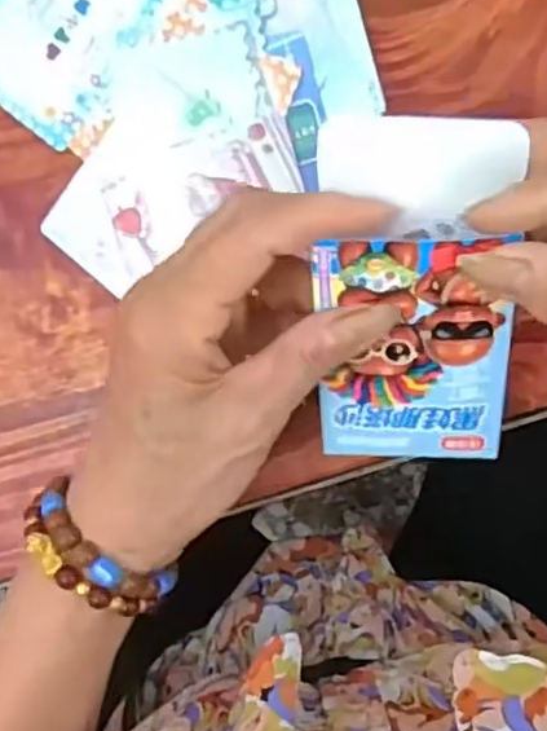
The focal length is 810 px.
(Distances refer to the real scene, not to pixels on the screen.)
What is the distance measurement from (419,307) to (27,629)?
17.0cm

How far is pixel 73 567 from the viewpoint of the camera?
0.863 ft

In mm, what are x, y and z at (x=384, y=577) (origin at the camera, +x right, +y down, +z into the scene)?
(59, 113, 417)

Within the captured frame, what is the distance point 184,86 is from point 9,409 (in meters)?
0.166

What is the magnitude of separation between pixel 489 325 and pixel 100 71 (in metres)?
0.219

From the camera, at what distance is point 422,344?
275 mm

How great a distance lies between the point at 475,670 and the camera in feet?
0.848

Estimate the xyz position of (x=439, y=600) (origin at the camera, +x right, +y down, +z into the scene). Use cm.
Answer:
(8.7, 12.4, 40.7)

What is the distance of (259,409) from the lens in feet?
0.825

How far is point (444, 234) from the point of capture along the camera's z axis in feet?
0.885

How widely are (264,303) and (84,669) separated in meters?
0.143

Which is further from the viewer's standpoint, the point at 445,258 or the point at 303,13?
the point at 303,13

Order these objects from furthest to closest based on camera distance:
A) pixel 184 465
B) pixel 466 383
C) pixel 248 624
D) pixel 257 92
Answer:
pixel 248 624 > pixel 257 92 > pixel 466 383 > pixel 184 465

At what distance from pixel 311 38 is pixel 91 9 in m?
0.097

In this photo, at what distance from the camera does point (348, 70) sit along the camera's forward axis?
379mm

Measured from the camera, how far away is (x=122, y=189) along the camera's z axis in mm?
383

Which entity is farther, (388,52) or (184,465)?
(388,52)

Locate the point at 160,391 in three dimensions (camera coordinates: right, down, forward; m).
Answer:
(-0.034, 0.009, 0.249)

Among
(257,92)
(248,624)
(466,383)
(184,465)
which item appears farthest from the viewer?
(248,624)

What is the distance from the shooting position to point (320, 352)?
0.265m

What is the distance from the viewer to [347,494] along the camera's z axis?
3.276 ft
